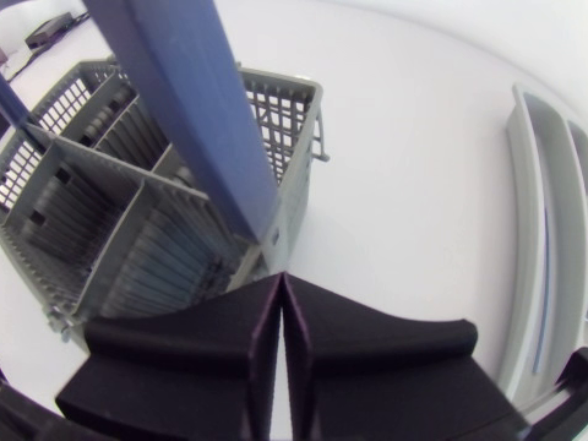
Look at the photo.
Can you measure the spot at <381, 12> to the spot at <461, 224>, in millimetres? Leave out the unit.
414
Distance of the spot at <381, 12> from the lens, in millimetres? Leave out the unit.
384
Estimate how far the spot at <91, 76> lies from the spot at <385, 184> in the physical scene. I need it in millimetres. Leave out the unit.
278
